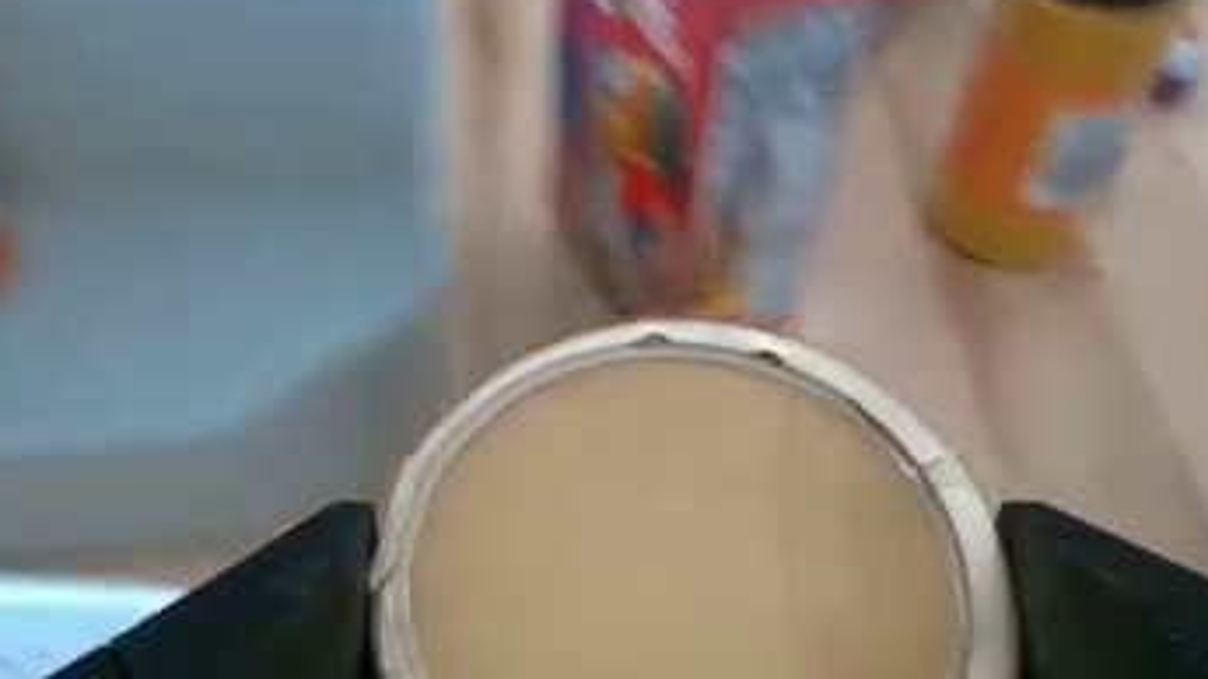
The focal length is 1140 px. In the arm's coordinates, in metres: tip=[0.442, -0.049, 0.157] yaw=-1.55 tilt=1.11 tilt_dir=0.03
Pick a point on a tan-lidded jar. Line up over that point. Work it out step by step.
Tan-lidded jar: at (684, 617)
Where the gripper would land: (695, 565)
Error right in the picture ≈ -0.001 m
Error up in the picture ≈ -0.008 m
Picture right, in the arm's axes = (cos(yaw), sin(yaw)) = (cos(-1.55), sin(-1.55)) = (0.021, -1.000)
Picture up, in the arm's axes = (-sin(yaw), cos(yaw)) = (1.000, 0.021)
Move = error right · picture right + error up · picture up = -0.001 · (0.021, -1.000) + (-0.008) · (1.000, 0.021) = (-0.008, 0.001) m
Target = tip + move = (0.442, -0.049) + (-0.008, 0.001) = (0.434, -0.048) m
Length of the move = √((-0.008)² + 0.001²) = 0.008 m
Already lined up (within 0.02 m)? 0.008 < 0.02, so yes
